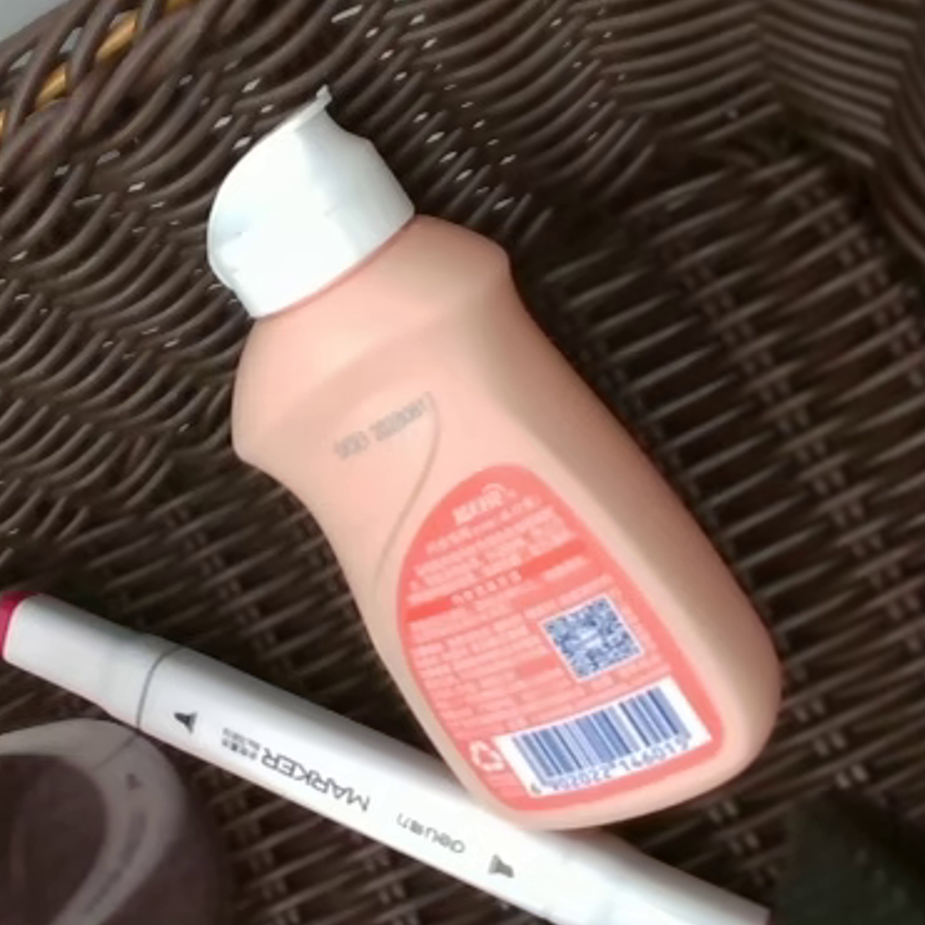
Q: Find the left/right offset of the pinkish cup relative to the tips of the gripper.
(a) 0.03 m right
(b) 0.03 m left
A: (b)
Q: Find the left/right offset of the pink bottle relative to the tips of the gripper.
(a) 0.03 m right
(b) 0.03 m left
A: (a)
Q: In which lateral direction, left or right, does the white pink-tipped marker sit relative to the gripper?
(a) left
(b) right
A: (b)
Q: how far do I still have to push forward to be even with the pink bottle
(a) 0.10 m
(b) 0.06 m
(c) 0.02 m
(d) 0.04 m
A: (a)
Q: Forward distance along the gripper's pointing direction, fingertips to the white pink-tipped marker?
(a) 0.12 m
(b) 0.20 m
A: (a)
